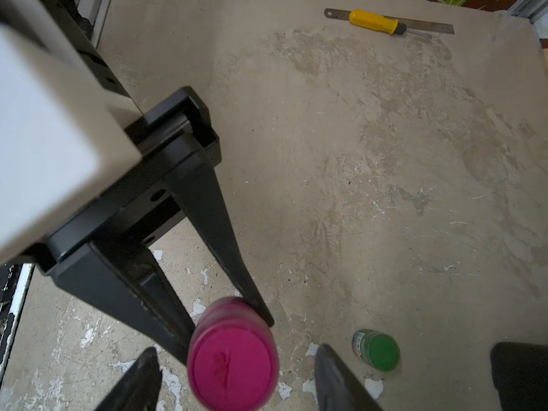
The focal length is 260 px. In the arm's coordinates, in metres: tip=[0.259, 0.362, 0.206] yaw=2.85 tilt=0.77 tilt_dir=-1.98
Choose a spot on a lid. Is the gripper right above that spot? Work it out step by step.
Lid: pixel (233, 368)
Spot straight below the gripper: (238, 361)
Gap right in the image ≈ -0.002 m
Gap up in the image ≈ -0.002 m
Image right, in the arm's axes = (cos(yaw), sin(yaw)) = (cos(2.85), sin(2.85)) = (-0.958, 0.287)
Image up, in the arm's axes = (-sin(yaw), cos(yaw)) = (-0.287, -0.958)
Move = gap right × image right + gap up × image up = -0.002 × (-0.958, 0.287) + (-0.002) × (-0.287, -0.958) = (0.002, 0.001) m
Target = tip + move = (0.259, 0.362) + (0.002, 0.001) = (0.261, 0.363) m
Distance to move = √(0.002² + 0.001²) = 0.002 m
Lined up (within 0.02 m)? 0.002 < 0.02, so yes
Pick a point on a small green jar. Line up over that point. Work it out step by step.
Small green jar: pixel (377, 349)
Spot straight below the gripper: (238, 361)
Gap right in the image ≈ 0.160 m
Gap up in the image ≈ -0.023 m (measured in the arm's xy plane; from this camera angle, the point appears above the landing spot)
Image right, in the arm's axes = (cos(yaw), sin(yaw)) = (cos(2.85), sin(2.85)) = (-0.958, 0.287)
Image up, in the arm's axes = (-sin(yaw), cos(yaw)) = (-0.287, -0.958)
Move = gap right × image right + gap up × image up = 0.160 × (-0.958, 0.287) + (-0.023) × (-0.287, -0.958) = (-0.147, 0.068) m
Target = tip + move = (0.259, 0.362) + (-0.147, 0.068) = (0.112, 0.430) m
Distance to move = √((-0.147)² + 0.068²) = 0.162 m
Lined up already (within 0.02 m)? 0.162 ≥ 0.02, so no
